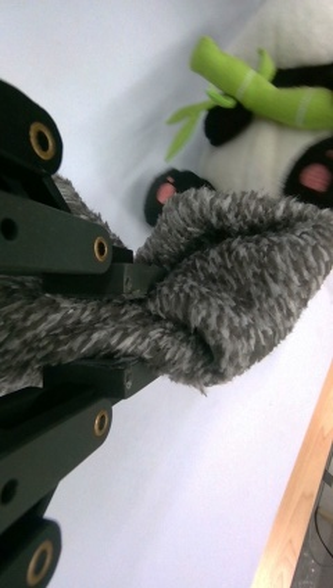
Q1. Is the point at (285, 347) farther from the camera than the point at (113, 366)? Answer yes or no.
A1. Yes

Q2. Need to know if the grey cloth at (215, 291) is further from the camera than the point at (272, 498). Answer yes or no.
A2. No

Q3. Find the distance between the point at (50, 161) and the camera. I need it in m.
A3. 0.060 m

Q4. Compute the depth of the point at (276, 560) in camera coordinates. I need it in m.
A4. 0.292 m

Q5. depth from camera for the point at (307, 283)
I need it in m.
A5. 0.081 m

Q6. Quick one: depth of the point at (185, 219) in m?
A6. 0.096 m

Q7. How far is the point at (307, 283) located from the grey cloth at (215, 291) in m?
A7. 0.024 m

